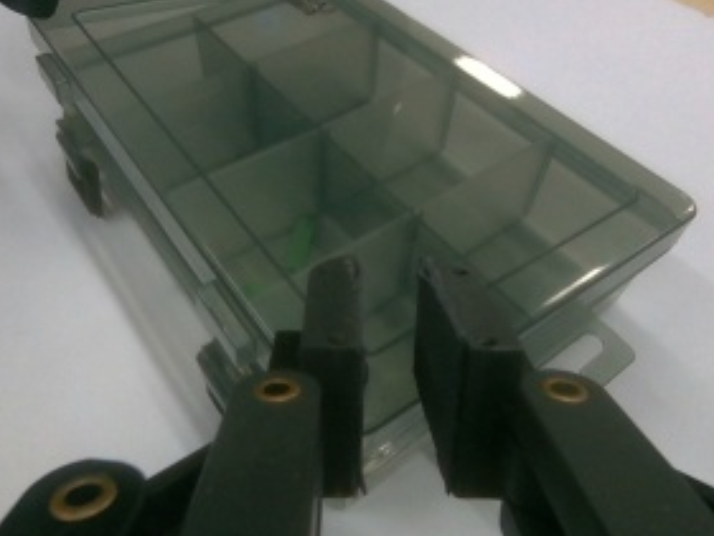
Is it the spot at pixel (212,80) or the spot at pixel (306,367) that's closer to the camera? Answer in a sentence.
The spot at pixel (306,367) is nearer.
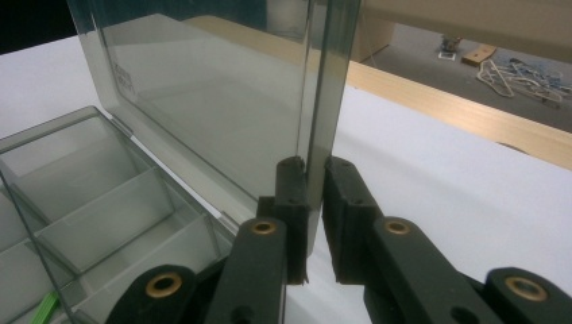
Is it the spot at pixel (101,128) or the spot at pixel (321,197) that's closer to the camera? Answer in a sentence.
The spot at pixel (321,197) is nearer.
